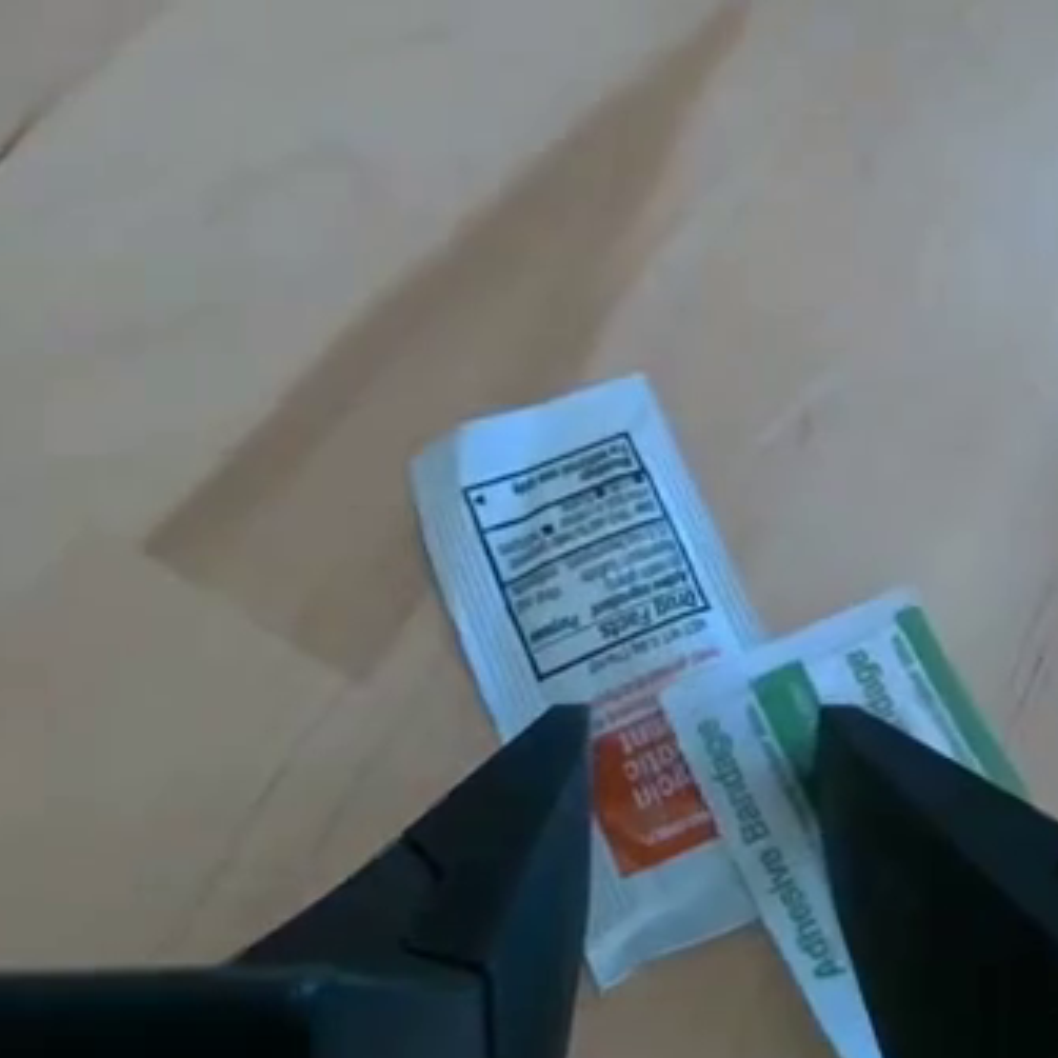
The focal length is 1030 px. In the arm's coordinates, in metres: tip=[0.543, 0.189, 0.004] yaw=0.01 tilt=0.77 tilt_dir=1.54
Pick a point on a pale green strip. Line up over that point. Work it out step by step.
Pale green strip: pixel (784, 715)
Spot straight below the gripper: (714, 751)
Gap right in the image ≈ 0.008 m
Gap up in the image ≈ 0.005 m
Image right, in the arm's axes = (cos(yaw), sin(yaw)) = (cos(0.01), sin(0.01)) = (1.000, 0.010)
Image up, in the arm's axes = (-sin(yaw), cos(yaw)) = (-0.010, 1.000)
Move = gap right × image right + gap up × image up = 0.008 × (1.000, 0.010) + 0.005 × (-0.010, 1.000) = (0.008, 0.005) m
Target = tip + move = (0.543, 0.189) + (0.008, 0.005) = (0.551, 0.194) m
Length of the move = √(0.008² + 0.005²) = 0.009 m
Lined up before the move (within 0.02 m)? 0.009 < 0.02, so yes
